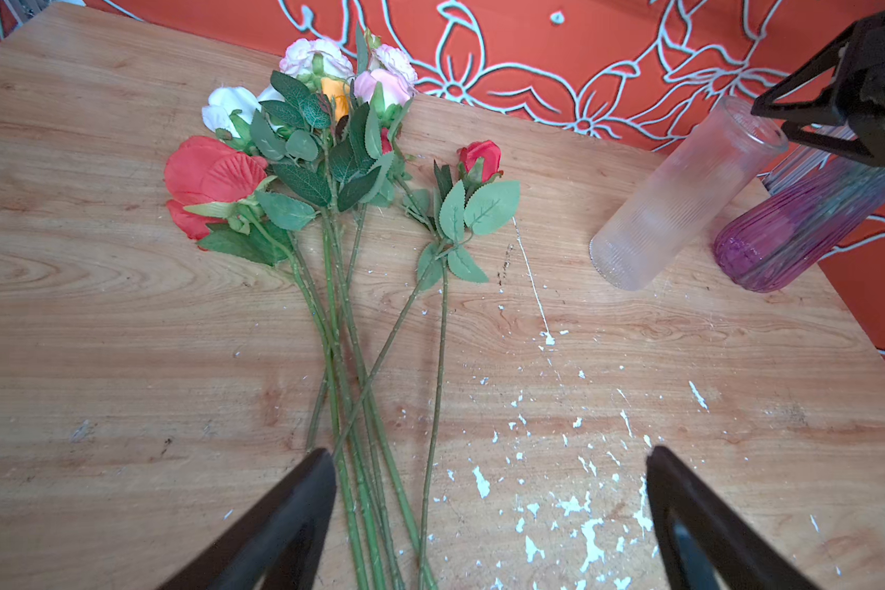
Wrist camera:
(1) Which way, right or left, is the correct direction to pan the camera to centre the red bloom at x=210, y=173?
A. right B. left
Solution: B. left
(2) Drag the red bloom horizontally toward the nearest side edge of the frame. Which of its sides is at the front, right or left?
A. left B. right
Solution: A. left
